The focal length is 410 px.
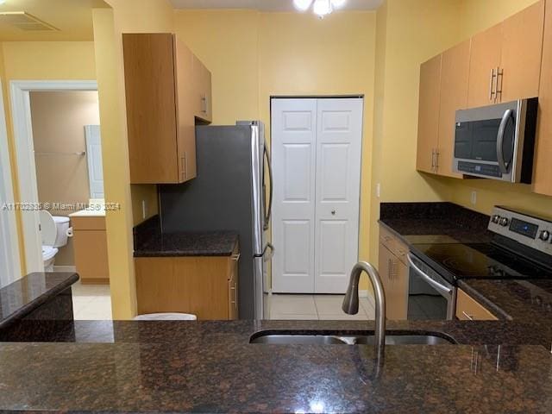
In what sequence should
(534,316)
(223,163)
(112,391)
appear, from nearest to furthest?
1. (112,391)
2. (534,316)
3. (223,163)

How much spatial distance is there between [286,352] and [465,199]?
310cm

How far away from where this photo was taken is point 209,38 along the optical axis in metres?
3.84

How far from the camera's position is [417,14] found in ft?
11.5

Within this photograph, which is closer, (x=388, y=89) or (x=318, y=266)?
(x=388, y=89)

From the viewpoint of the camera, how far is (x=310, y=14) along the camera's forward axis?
12.8 ft

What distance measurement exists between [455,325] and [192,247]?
5.85 ft

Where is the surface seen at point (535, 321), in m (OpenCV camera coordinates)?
(0.96, 0.42, 1.52)

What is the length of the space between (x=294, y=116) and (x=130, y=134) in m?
1.95

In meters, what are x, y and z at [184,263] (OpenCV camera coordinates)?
(-0.60, 0.37, 2.67)

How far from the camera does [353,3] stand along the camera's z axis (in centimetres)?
365

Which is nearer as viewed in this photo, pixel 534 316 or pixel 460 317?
pixel 534 316

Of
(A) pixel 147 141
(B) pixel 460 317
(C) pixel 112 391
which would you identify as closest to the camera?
(C) pixel 112 391

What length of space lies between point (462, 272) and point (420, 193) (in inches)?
68.2

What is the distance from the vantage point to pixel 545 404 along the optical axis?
68 cm

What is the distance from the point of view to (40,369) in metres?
0.79

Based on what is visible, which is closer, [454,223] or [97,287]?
[454,223]

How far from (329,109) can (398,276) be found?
5.97 feet

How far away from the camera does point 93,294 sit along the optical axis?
14.1 ft

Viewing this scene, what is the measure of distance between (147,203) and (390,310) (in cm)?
208

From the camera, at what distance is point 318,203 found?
4262 millimetres

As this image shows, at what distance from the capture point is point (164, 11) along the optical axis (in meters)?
3.44

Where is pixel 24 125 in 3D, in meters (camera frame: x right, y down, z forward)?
(-1.93, -0.63, 3.16)
